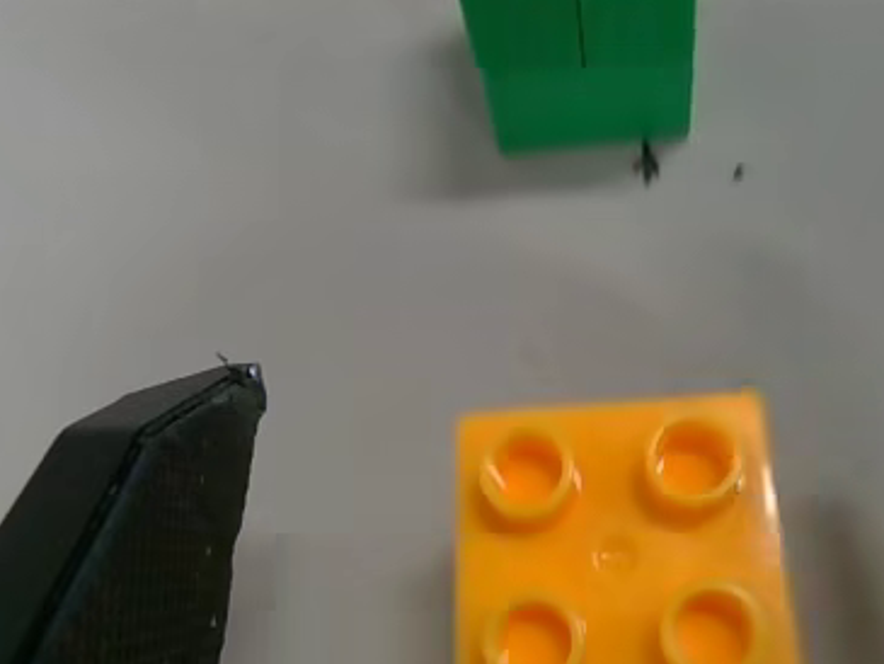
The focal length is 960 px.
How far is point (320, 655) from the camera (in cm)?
10.8
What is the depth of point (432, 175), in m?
0.151
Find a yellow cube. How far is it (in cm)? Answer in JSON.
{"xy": [623, 607], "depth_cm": 9.0}
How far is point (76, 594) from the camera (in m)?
0.062
